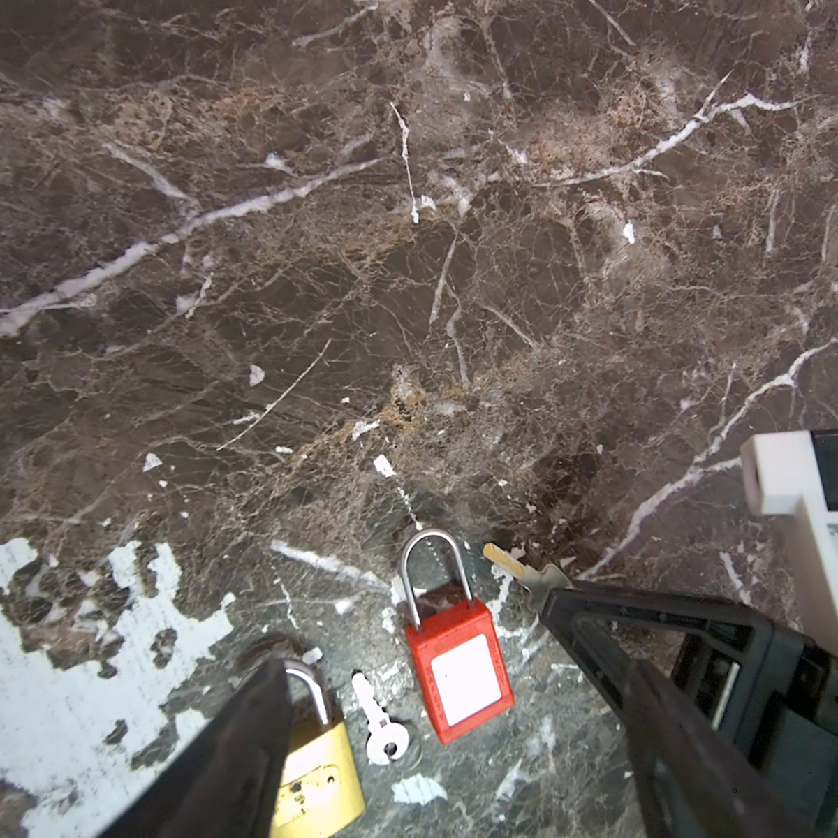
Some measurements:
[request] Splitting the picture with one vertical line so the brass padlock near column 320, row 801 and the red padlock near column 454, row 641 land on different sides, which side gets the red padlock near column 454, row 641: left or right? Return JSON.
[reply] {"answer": "right"}
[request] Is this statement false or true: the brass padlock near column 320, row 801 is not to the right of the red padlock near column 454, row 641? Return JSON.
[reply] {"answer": "true"}
